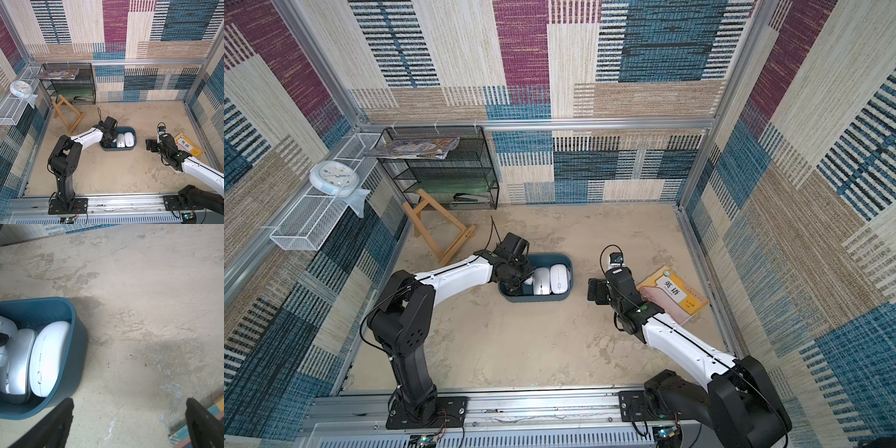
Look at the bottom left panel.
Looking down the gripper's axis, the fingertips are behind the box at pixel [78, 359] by 0.103 m.
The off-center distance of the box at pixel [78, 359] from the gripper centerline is 0.084 m left.
